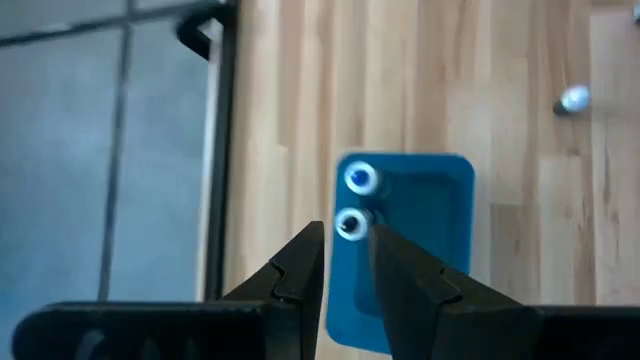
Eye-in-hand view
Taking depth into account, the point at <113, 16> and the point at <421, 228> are ninety-one inches apart.
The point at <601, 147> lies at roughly twelve inches from the camera.
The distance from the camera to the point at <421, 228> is fourteen inches.
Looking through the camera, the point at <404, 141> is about fifteen inches away.
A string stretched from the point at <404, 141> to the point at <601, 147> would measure eight inches.
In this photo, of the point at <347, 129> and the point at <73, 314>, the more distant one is the point at <347, 129>.
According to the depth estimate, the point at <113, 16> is seventy-six inches from the camera.
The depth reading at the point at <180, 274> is sixty-one inches.
